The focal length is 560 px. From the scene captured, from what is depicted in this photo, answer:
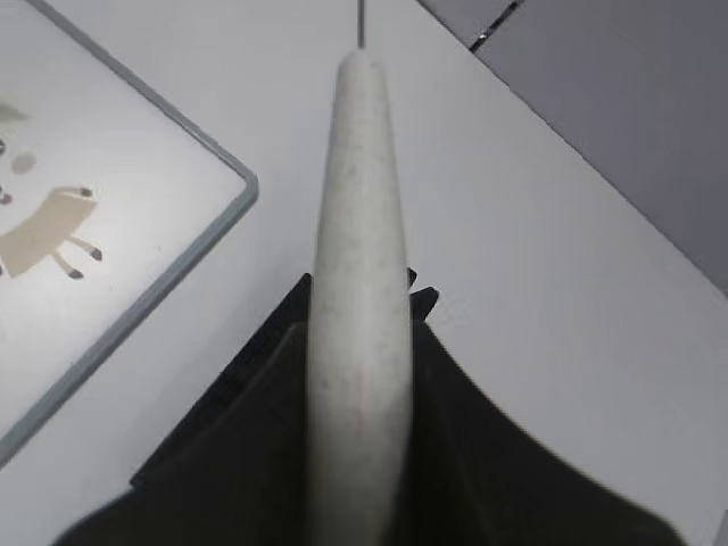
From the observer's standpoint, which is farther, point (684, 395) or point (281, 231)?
point (684, 395)

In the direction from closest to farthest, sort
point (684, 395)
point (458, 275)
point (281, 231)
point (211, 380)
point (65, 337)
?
1. point (65, 337)
2. point (211, 380)
3. point (281, 231)
4. point (458, 275)
5. point (684, 395)

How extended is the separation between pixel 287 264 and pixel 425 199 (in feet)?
0.379

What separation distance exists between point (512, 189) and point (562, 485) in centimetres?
38.9

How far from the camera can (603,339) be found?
0.433m

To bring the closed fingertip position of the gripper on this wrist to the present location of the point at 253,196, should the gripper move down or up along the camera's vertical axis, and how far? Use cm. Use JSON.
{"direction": "up", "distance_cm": 6.2}

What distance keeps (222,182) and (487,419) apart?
0.991 feet

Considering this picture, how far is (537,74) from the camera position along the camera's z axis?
45.1 cm

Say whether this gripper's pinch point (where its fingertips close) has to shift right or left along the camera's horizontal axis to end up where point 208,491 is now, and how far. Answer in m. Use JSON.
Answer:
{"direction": "left", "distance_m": 0.017}

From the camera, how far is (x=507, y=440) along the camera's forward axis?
2.99 inches

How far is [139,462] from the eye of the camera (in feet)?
1.015

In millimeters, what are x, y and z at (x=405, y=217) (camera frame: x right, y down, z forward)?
(28, -25, 399)

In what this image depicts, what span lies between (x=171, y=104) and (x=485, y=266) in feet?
0.796

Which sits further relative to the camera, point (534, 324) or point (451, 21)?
point (451, 21)

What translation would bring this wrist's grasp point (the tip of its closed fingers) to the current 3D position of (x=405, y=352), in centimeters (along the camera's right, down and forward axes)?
(0.8, -0.8, -2.6)

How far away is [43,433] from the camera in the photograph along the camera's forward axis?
29.7 cm

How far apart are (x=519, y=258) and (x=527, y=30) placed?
0.586 feet

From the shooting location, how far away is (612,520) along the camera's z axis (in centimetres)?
5.7

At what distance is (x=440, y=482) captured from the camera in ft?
0.243

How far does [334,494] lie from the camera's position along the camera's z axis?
8.4cm

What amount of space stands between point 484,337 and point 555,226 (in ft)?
0.370

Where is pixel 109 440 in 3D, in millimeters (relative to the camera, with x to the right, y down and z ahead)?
(-140, 103, 307)

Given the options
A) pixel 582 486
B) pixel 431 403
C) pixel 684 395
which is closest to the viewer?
pixel 582 486

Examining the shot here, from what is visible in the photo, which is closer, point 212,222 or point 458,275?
point 212,222

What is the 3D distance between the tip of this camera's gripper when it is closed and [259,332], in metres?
0.233

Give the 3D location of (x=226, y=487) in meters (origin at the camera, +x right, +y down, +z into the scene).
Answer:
(-0.016, 0.027, 0.065)

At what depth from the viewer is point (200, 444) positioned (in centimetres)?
7.6
